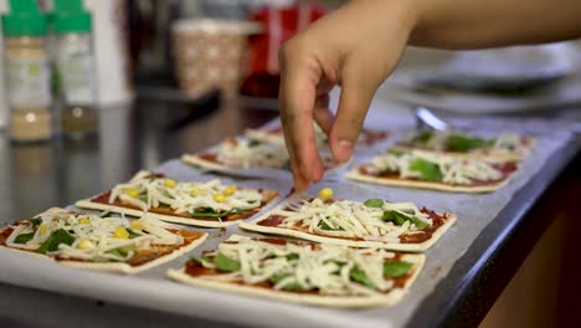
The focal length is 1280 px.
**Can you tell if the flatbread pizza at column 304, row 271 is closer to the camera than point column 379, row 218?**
Yes

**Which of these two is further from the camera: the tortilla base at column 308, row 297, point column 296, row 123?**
point column 296, row 123

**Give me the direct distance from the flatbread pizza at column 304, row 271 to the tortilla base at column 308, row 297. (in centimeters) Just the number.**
2.7

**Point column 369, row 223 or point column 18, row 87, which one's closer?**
point column 369, row 223

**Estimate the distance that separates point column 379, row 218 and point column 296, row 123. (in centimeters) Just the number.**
8.7

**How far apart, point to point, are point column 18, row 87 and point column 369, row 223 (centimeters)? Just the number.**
40.0

